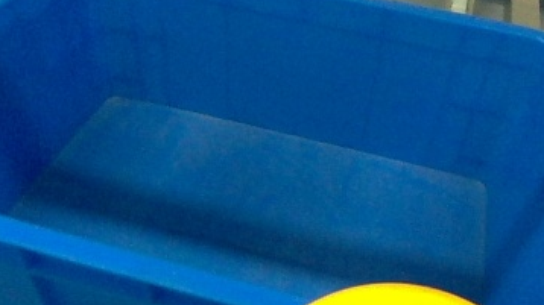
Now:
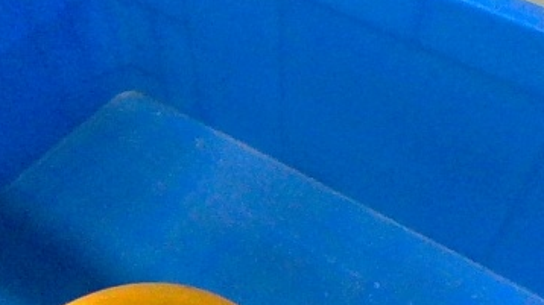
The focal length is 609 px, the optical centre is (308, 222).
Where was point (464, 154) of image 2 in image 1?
[338, 79]
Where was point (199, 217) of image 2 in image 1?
[188, 155]
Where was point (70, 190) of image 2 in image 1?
[98, 155]
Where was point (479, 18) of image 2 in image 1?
[334, 2]
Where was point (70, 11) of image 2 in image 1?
[86, 41]
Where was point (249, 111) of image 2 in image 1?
[206, 88]
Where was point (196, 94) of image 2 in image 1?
[167, 86]
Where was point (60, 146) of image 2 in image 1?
[81, 132]
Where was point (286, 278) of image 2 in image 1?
[251, 176]
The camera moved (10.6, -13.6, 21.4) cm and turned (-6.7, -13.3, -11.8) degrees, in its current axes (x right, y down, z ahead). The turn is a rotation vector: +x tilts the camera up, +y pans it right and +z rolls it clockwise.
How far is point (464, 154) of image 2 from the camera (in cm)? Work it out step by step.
Match in image 1: (338, 79)
Lens distortion: small
Without the rotation = (338, 79) rotated by (6.7, 13.3, 11.8) degrees = (526, 18)
Disparity in y = 18 - 154 = -136 px
Pixels from centre = 18 - 222 = -204 px
Depth = (focal length * move down - pixels from centre * move ahead) / disparity = (609 * (-13.6) - (-204) * 21.4) / (-136) = (-8282.4 - (-4365.6)) / (-136) = -3916.8 / (-136) = 28.8 cm
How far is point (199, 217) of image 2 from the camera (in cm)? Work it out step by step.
Match in image 1: (188, 155)
Lens distortion: small
Without the rotation = (188, 155) rotated by (6.7, 13.3, 11.8) degrees = (353, 75)
Disparity in x = 353 - 199 = 154 px
Pixels from centre = 353 - 308 = 45 px
Depth = (focal length * move right - pixels from centre * move ahead) / disparity = (609 * 10.6 - 45 * 21.4) / 154 = (6455.4 - 963) / 154 = 5492.4 / 154 = 35.7 cm
